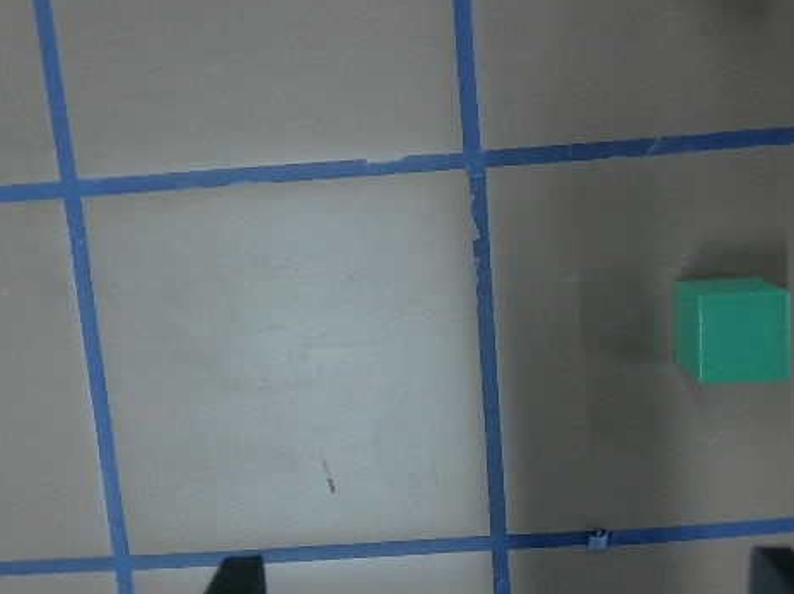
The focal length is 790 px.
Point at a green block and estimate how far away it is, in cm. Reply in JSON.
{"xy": [733, 323], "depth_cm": 42.5}
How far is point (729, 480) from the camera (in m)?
0.49
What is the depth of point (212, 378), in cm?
48.5
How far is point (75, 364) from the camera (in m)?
0.48
